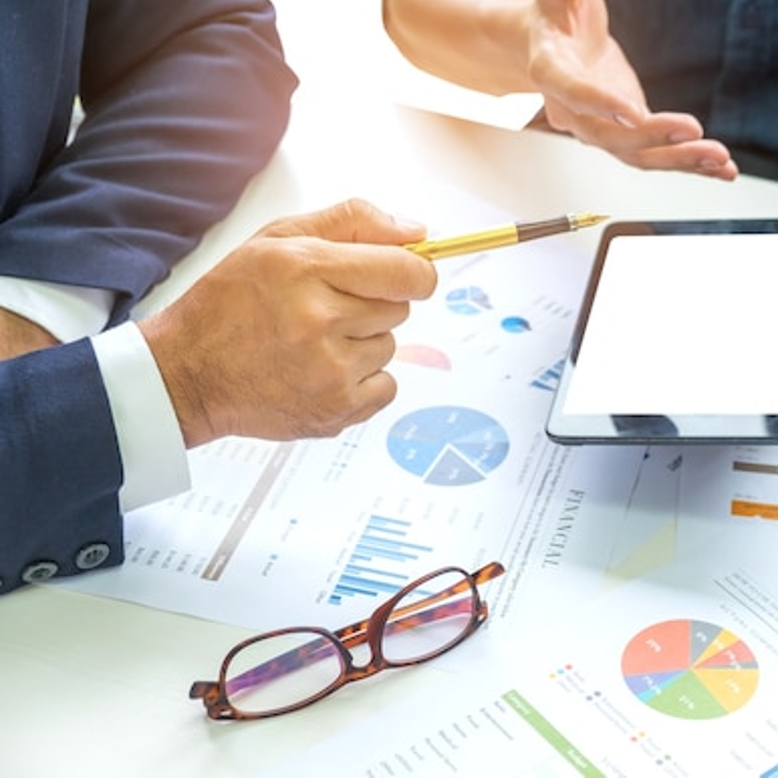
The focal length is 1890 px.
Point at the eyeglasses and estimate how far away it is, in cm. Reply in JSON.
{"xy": [329, 652], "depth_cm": 80.0}
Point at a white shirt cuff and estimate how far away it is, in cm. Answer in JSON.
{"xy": [142, 418], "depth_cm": 83.2}
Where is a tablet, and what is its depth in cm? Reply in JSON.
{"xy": [702, 337], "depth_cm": 90.6}
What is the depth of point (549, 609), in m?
0.820
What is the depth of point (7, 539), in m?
0.813
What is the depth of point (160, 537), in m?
0.857
